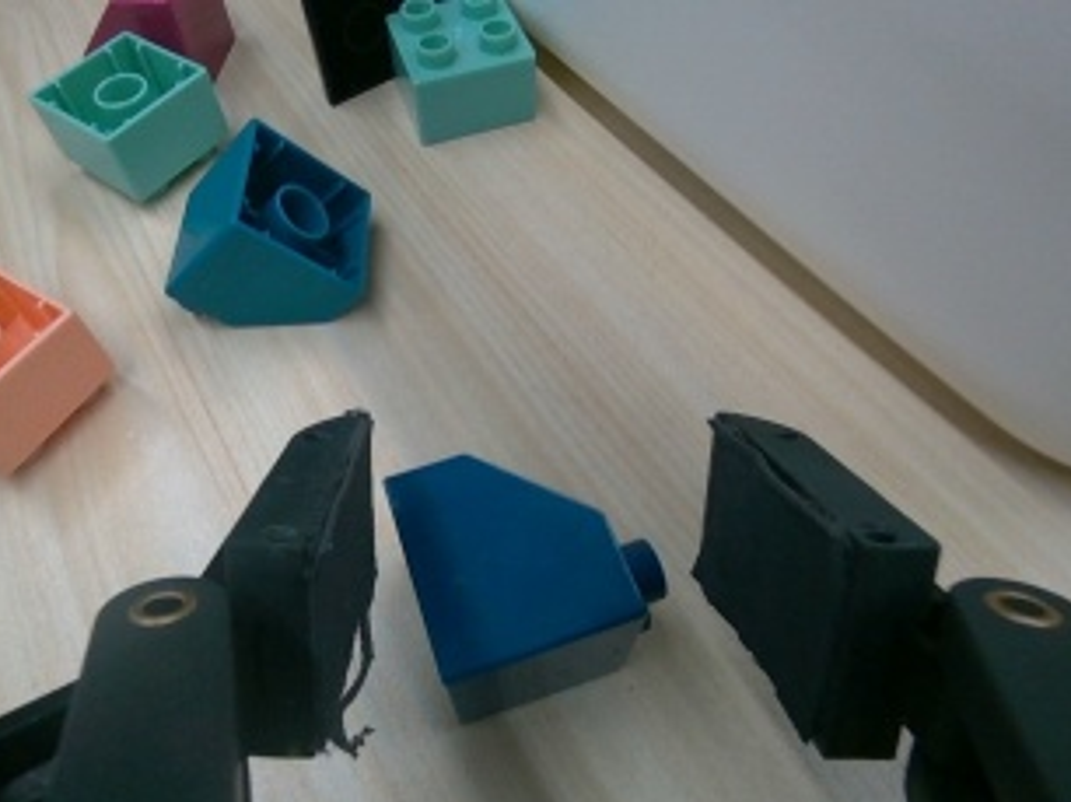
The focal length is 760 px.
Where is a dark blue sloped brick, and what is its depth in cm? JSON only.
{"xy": [516, 583], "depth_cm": 10.3}
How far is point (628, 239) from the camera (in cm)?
17.7
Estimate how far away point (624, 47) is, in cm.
17.1
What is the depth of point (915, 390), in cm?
15.1
